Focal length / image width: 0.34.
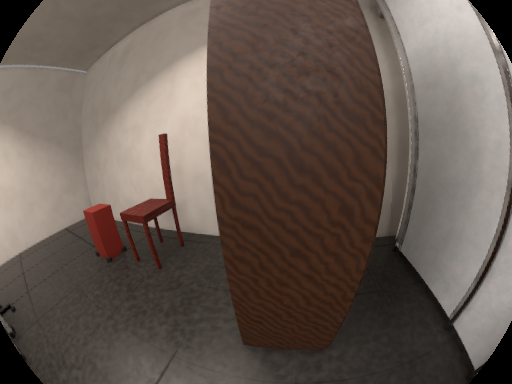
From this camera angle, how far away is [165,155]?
1394mm

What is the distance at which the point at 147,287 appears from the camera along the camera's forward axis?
1.025 metres

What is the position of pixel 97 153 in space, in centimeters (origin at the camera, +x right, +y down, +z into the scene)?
(-273.7, -66.5, 203.8)

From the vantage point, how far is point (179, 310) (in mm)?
866

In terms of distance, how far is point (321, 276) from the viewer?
452 millimetres

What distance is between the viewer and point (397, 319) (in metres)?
0.586

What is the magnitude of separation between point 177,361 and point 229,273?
67.9 cm

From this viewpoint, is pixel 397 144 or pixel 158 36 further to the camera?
pixel 158 36

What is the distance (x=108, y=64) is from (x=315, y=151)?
358.1 cm

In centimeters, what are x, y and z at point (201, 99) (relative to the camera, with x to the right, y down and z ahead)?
(-55.3, -93.8, 152.0)

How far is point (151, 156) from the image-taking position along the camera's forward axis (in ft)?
5.926

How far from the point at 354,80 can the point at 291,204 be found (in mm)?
346

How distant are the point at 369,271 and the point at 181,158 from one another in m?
2.098

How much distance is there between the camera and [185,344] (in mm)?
625

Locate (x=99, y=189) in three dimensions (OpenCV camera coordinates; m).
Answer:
(-2.850, -0.046, 2.233)

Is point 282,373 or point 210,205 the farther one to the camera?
point 210,205

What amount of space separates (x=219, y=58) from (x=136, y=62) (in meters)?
2.436

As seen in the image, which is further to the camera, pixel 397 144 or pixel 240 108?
pixel 397 144

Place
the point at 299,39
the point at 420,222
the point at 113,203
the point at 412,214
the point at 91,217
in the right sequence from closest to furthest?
the point at 299,39, the point at 420,222, the point at 412,214, the point at 91,217, the point at 113,203

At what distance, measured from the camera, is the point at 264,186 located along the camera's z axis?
0.413 metres

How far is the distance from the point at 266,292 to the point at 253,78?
624 mm

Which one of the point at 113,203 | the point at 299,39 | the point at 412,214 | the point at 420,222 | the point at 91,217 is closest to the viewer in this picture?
the point at 299,39

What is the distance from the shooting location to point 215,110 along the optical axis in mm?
386
